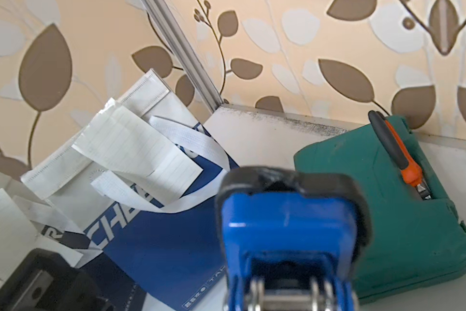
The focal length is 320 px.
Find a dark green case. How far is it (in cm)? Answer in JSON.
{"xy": [420, 250], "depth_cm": 36.3}
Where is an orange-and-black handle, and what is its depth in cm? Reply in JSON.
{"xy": [411, 171], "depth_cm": 42.0}
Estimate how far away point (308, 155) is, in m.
0.52
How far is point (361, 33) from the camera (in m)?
0.49
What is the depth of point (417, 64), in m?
0.47
